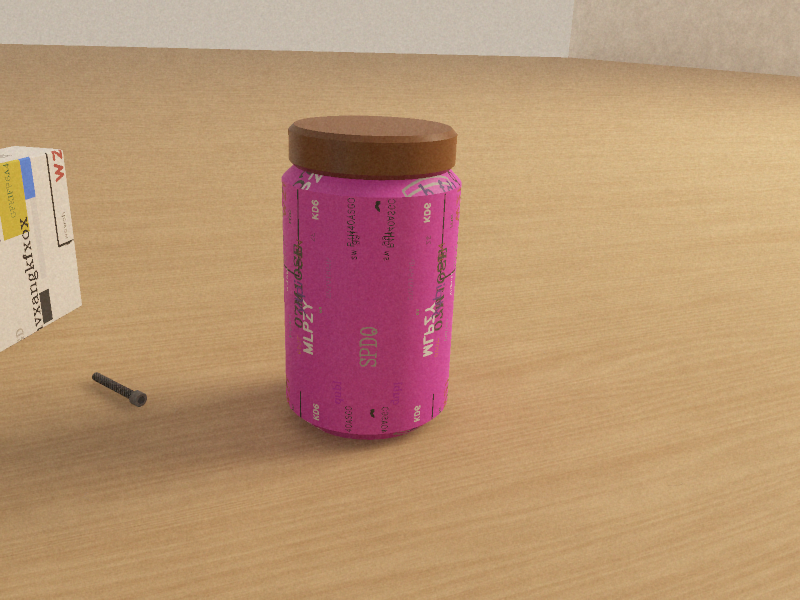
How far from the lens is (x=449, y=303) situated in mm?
284

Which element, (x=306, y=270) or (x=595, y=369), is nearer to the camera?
(x=306, y=270)

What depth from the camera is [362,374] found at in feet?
0.889

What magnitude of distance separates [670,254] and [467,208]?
0.630 feet

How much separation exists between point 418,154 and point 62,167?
0.225m

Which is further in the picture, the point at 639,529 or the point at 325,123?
the point at 325,123

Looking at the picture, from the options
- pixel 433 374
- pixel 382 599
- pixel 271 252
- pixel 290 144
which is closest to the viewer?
pixel 382 599

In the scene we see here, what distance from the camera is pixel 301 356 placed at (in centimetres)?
28.0

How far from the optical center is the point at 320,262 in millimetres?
261

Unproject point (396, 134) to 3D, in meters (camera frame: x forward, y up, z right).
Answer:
(0.250, 0.057, -0.001)

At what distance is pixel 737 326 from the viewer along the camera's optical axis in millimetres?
417

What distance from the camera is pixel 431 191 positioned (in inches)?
10.08

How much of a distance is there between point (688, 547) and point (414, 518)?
0.290 feet

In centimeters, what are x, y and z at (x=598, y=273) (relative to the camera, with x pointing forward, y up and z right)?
(50.0, 1.8, 13.6)

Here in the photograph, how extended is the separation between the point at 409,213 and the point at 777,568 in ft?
0.534

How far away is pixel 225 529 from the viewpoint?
0.234 metres

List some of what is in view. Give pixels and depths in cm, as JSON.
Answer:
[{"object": "jar", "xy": [369, 272], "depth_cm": 25.7}]

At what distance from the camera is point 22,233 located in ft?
1.166
